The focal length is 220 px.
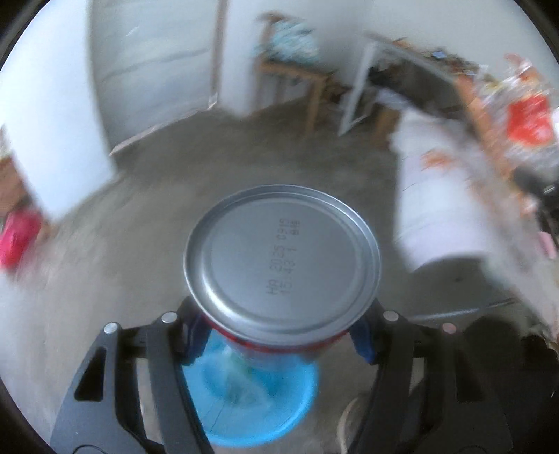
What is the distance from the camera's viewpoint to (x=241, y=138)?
3.516ft

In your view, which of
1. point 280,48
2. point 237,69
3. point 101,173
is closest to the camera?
point 101,173

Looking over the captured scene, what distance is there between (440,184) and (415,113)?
17.09 inches

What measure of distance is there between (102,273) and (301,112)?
60.70 inches

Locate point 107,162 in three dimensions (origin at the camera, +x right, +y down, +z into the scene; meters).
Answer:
(-0.746, -0.263, 0.677)

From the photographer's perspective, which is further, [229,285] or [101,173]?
[101,173]

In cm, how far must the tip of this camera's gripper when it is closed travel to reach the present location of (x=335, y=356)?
50.2

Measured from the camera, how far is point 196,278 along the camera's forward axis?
8.4 centimetres

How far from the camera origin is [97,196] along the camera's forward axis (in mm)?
668

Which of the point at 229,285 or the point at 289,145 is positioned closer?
the point at 229,285

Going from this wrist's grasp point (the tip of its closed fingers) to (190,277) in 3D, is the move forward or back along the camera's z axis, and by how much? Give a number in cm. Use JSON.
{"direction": "back", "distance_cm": 4.6}

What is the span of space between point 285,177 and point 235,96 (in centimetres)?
74.9

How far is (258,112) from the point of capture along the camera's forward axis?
1.257m

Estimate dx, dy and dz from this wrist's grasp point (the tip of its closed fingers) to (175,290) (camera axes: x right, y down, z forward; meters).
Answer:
(-0.293, 0.153, 0.401)

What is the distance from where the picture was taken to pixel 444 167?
0.972 ft

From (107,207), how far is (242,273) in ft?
2.892

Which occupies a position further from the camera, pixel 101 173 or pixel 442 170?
pixel 101 173

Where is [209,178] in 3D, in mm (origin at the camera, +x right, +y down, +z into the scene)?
(-291, -180, 834)

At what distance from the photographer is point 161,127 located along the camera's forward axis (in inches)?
41.54

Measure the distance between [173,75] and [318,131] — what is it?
3.175ft

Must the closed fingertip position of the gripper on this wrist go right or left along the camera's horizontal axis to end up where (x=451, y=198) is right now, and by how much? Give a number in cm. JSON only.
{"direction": "right", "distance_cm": 25.6}

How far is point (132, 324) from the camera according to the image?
434mm

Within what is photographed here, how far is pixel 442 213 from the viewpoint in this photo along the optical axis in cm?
24.1

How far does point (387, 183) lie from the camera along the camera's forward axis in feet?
3.455

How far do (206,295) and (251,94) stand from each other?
53.98 inches

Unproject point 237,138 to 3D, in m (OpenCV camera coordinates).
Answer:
(-0.228, -0.447, 1.066)

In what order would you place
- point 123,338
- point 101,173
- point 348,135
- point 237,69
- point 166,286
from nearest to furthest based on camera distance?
point 123,338 < point 166,286 < point 101,173 < point 237,69 < point 348,135
